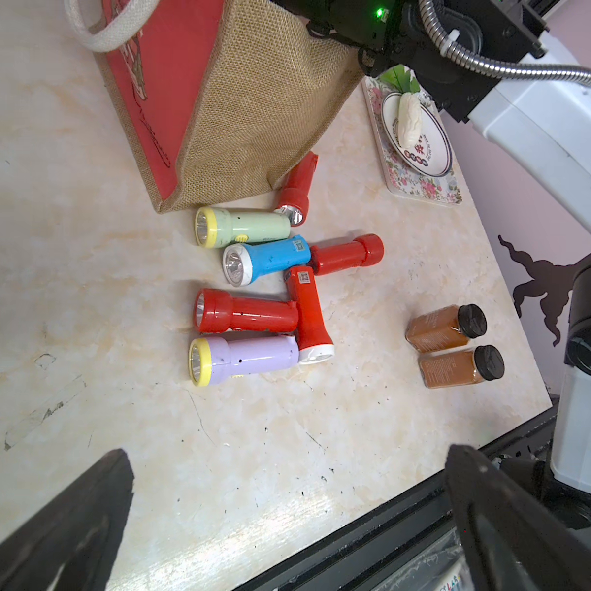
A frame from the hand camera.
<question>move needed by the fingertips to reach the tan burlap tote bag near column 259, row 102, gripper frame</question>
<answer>Left by 25 mm, up by 90 mm, forward by 288 mm</answer>
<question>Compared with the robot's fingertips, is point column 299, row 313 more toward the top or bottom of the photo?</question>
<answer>Top</answer>
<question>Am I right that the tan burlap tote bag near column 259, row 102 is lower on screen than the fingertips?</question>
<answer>No</answer>
